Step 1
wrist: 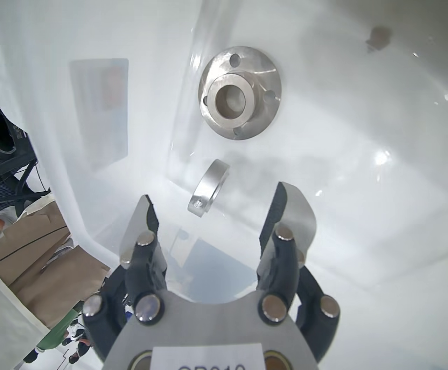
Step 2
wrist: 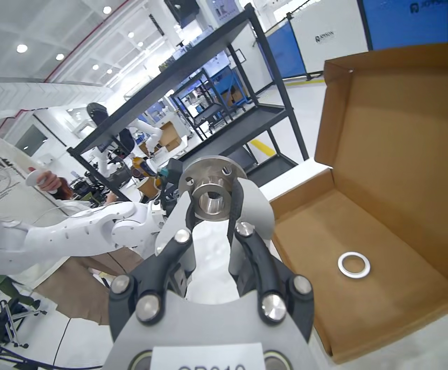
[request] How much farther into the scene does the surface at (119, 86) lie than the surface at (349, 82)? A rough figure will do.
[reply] 433 cm farther.
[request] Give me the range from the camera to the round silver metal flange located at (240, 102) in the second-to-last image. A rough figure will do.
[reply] It's roughly 13 cm from the lens.
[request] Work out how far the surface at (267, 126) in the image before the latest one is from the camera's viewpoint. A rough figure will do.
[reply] Roughly 13 cm.
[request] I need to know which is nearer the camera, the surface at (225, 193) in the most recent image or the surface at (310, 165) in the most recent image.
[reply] The surface at (225, 193) in the most recent image is nearer the lens.
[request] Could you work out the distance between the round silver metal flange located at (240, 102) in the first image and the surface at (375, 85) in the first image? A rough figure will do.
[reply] Roughly 9 cm in a straight line.
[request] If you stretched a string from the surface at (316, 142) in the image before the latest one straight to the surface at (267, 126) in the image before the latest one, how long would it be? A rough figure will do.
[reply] Approximately 4 cm.
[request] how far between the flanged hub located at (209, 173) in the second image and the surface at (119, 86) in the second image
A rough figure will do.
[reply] Around 598 cm, point to point.
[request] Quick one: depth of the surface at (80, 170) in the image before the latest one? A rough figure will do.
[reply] Depth: 25 cm.
